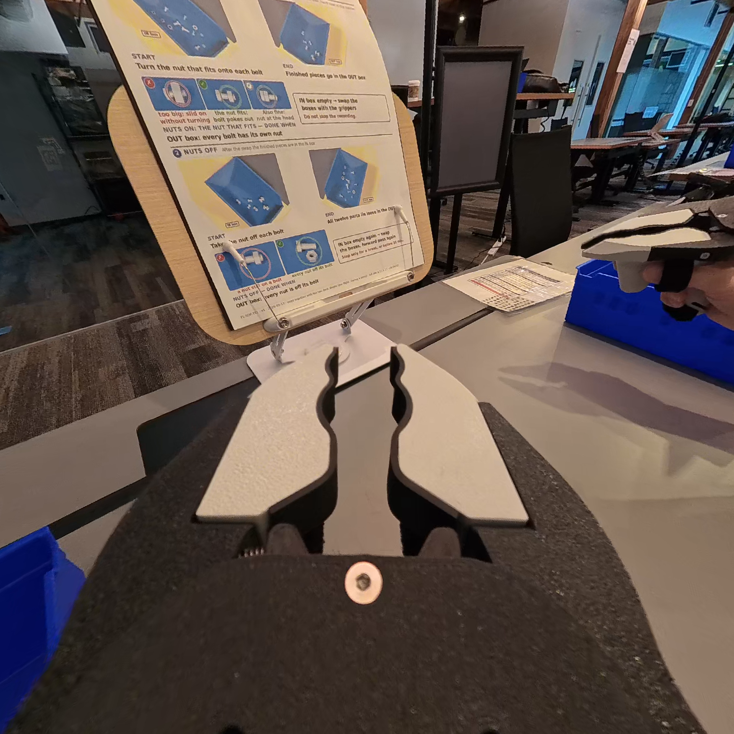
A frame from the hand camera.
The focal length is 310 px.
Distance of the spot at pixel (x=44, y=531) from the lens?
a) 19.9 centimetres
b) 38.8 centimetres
a

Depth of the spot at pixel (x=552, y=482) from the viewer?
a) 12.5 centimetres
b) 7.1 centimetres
b

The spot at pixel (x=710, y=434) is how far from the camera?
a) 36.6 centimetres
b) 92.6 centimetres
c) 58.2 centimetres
a

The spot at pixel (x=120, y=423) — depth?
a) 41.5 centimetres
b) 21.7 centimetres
a

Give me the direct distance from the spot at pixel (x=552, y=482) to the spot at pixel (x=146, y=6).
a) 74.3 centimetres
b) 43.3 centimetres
b

